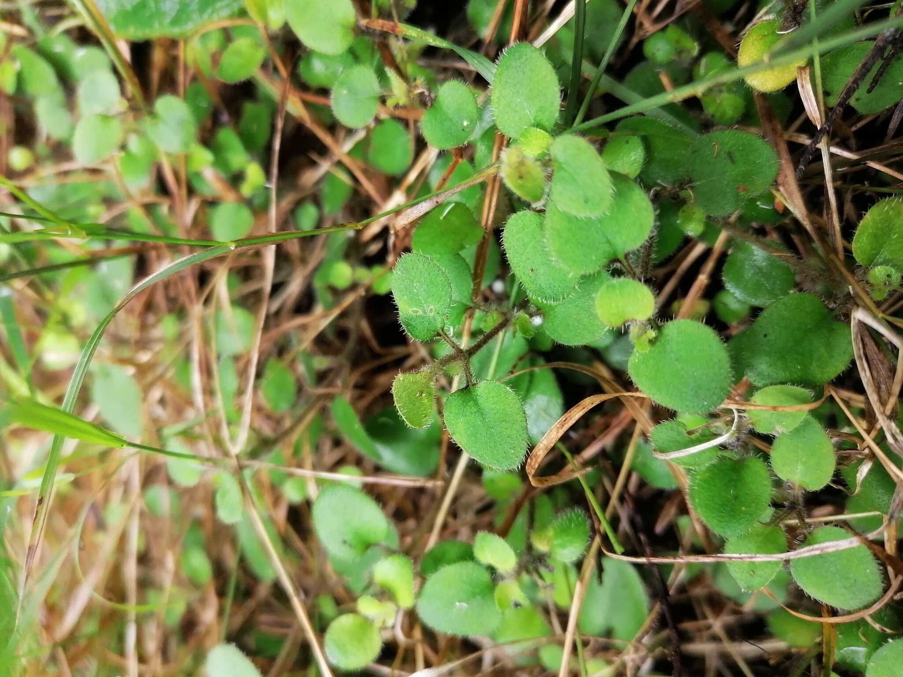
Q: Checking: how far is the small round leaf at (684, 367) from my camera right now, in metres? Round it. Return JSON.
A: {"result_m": 0.08}
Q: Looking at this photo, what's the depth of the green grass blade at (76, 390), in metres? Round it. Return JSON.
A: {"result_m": 0.10}
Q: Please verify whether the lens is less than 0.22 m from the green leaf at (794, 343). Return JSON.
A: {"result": true}
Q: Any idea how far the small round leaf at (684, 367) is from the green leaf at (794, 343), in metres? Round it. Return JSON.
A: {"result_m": 0.02}
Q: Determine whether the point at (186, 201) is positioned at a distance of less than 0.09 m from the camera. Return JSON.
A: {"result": false}
